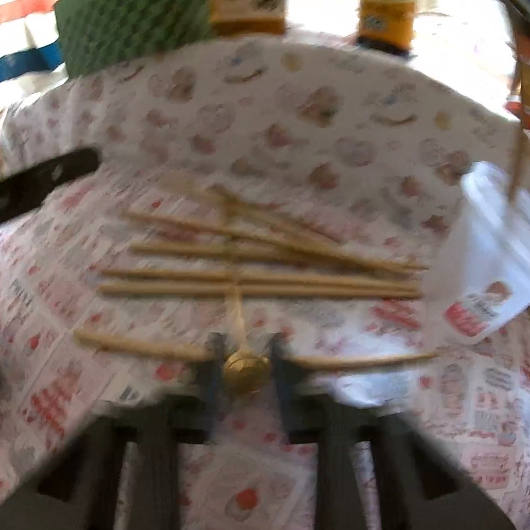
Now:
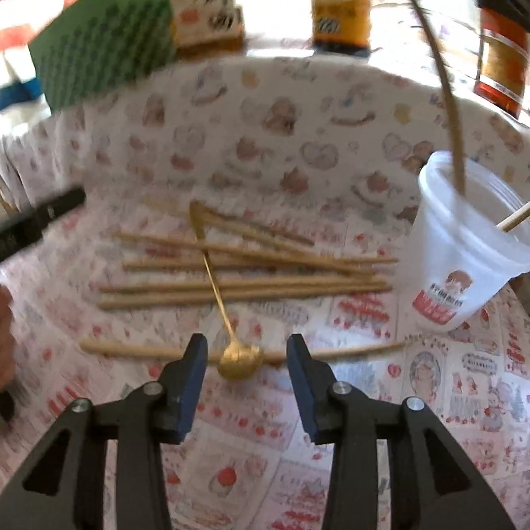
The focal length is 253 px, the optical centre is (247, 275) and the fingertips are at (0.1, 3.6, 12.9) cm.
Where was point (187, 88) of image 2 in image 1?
[221, 65]
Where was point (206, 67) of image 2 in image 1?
[245, 45]
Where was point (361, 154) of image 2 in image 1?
[397, 156]
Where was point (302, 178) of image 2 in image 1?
[332, 174]
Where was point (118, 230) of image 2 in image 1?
[127, 208]
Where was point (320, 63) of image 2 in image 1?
[368, 57]
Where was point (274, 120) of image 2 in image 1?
[312, 109]
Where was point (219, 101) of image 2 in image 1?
[254, 82]
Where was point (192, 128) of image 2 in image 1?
[220, 108]
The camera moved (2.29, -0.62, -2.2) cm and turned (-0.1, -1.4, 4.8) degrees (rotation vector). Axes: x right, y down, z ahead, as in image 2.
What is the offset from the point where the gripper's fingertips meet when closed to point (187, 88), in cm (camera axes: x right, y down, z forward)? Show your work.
Same point in image 1: (221, 65)
Lens distortion: too large to triangulate
Depth ≈ 18.8 cm
Right of the camera ≈ -5.7 cm
Down from the camera ≈ -17.8 cm
From the fingertips = (right, down, depth) - fingertips = (-5.7, -17.8, 18.8) - (0.1, 3.6, 12.9) = (-5.8, -21.4, 5.9) cm
Is that point where the fingertips would close? no
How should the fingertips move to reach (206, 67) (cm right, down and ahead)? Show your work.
Same point in image 1: (245, 45)
Lens distortion: too large to triangulate
Depth ≈ 16.9 cm
Right of the camera ≈ -3.7 cm
Down from the camera ≈ -18.8 cm
From the fingertips = (right, down, depth) - fingertips = (-3.7, -18.8, 16.9) - (0.1, 3.6, 12.9) = (-3.8, -22.4, 4.0) cm
Is that point where the fingertips would close? no
